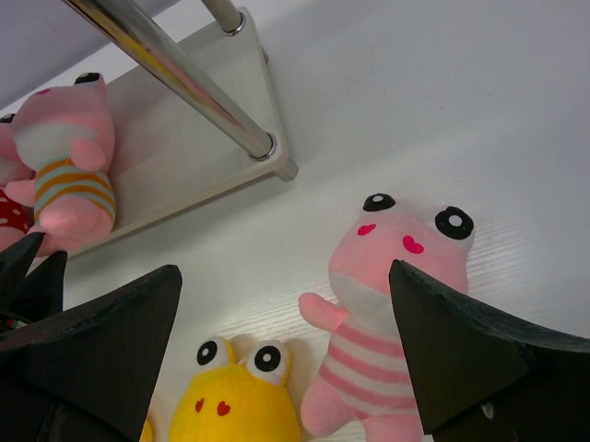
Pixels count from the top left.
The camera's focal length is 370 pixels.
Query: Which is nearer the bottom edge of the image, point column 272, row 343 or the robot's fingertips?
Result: point column 272, row 343
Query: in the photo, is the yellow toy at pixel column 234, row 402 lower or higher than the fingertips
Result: lower
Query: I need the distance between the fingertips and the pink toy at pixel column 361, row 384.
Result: 16.2cm
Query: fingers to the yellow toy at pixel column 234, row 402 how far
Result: 19.4cm
